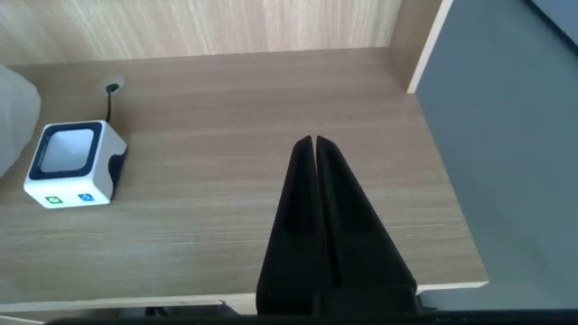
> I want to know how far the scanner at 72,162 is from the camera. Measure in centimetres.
Close to 40.1cm.
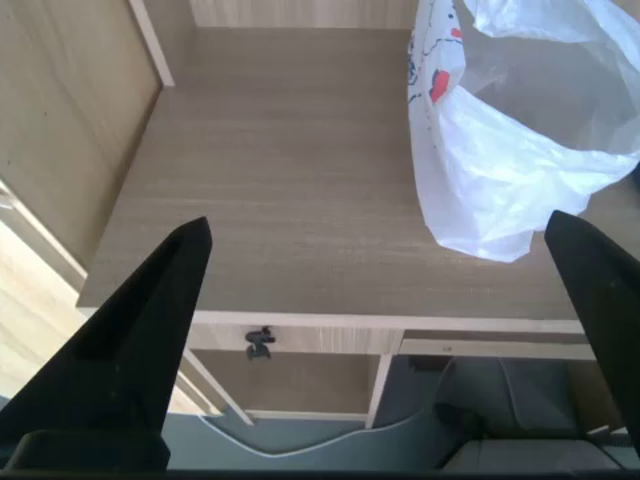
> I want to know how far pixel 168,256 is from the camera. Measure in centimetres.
Close to 10.4cm.
